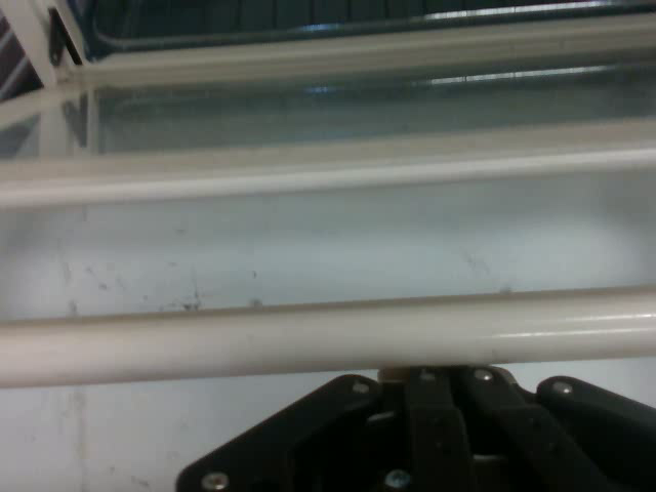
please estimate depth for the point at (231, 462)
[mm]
About 102 millimeters from the camera.
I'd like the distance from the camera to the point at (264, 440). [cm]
It's 11.0 centimeters away.
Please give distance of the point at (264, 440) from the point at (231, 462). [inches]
Around 0.3 inches, point to point.
